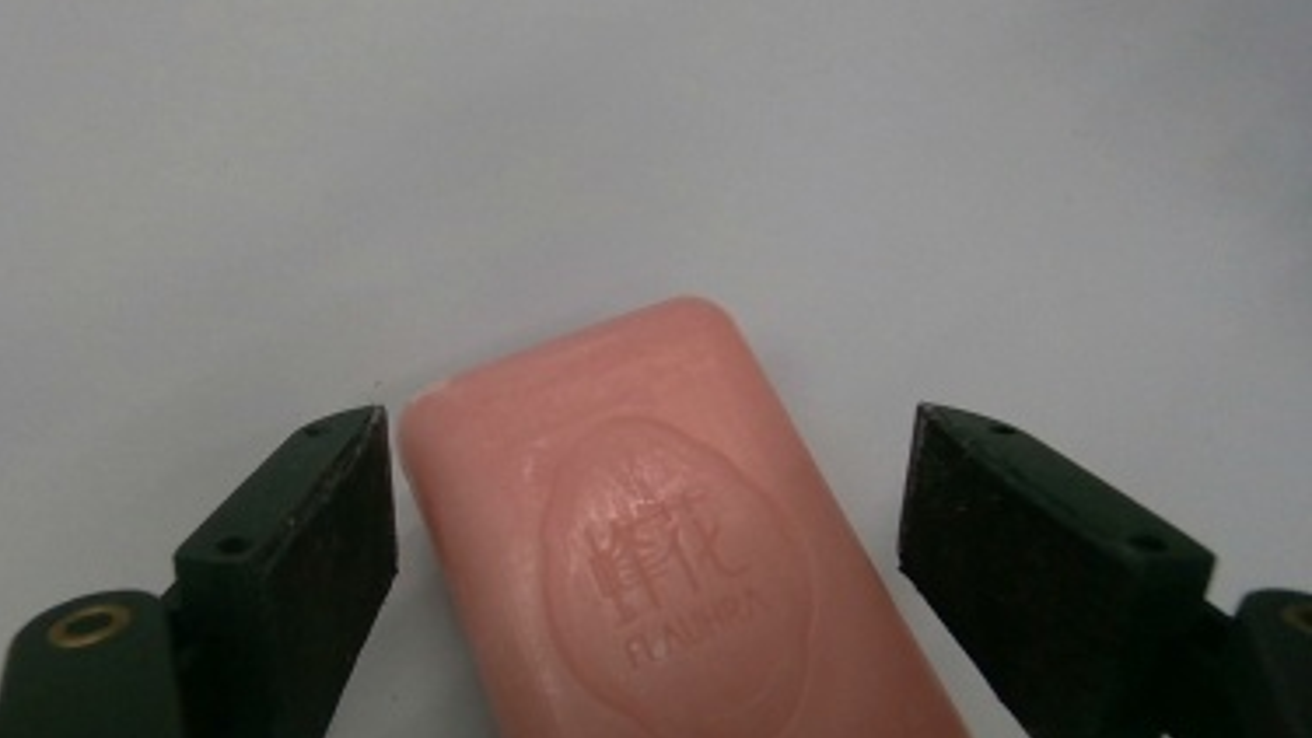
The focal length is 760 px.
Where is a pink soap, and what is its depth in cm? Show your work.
Position in the image: (715, 697)
Opposite edges: (484, 677), (856, 544)
Size in the image = sqrt((856 - 484)^2 + (677 - 544)^2) = 395 px
Real size: about 5.0 cm
Depth = focal length * real size / size in the image = 760 * 5.0 / 395 = 9.6 cm
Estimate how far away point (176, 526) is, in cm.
12.4
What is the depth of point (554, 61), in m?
0.166
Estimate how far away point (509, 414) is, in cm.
10.4
